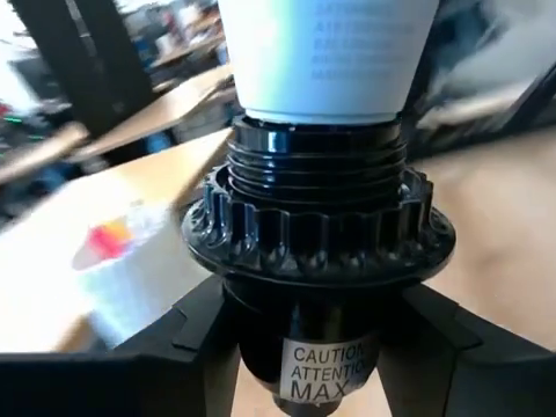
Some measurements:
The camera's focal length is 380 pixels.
Query: Which is closest to the camera between point (216, 196) and point (439, 102)?
(A) point (439, 102)
(B) point (216, 196)
Result: (B)
Query: Depth comparison between point (496, 253) and the black ribbed socket seen at (317, 236): which is farther?
(A) point (496, 253)
(B) the black ribbed socket seen at (317, 236)
Result: (A)
Query: At what distance from the camera does point (95, 136) appear?
(A) 94.2 inches
(B) 66.6 inches
Result: (A)
Query: What is the distance between the camera and point (6, 55)?
(A) 264.7 inches
(B) 145.3 inches
Result: (B)
Query: What is the distance between the camera and point (502, 185)?
(A) 11.0 inches
(B) 7.3 inches
(C) 16.7 inches
Result: (C)
Query: What's the 3D distance the black ribbed socket seen at (317, 236) to point (502, 185)?
(A) 41.2 inches
(B) 64.3 inches
(C) 17.0 inches
(D) 26.4 inches
Result: (C)
Query: What's the straight distance from point (6, 55) over to point (216, 196)?
(A) 126.6 inches
(B) 187.4 inches
(C) 277.5 inches
(D) 410.8 inches
Result: (B)
Query: What is the depth value of point (44, 34)?
(A) 297.4 inches
(B) 128.6 inches
(C) 195.6 inches
(D) 84.5 inches
Result: (D)
